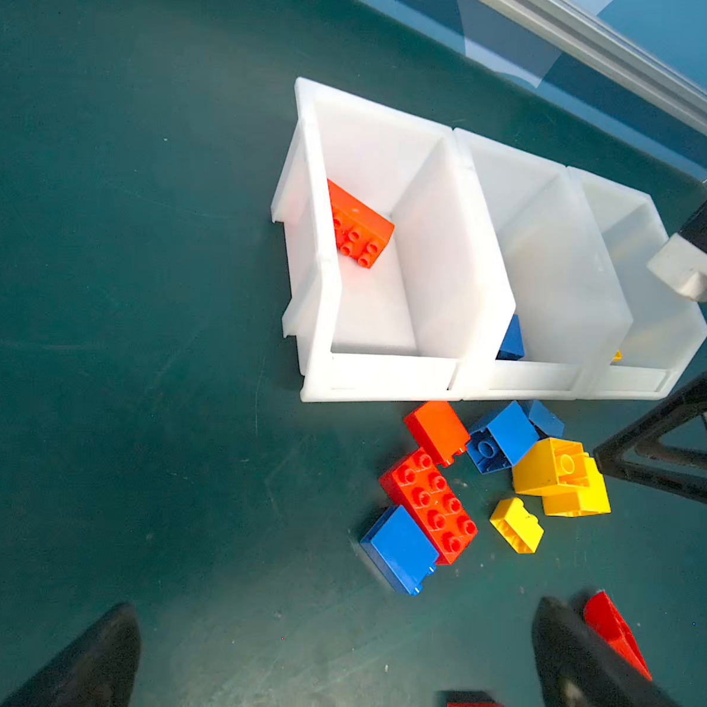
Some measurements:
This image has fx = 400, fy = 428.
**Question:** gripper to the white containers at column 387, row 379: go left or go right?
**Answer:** right

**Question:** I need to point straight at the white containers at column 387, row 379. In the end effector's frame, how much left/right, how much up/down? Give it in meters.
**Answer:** right: 0.04 m, then down: 0.02 m

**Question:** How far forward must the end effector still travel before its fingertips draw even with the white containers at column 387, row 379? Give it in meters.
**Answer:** 0.16 m

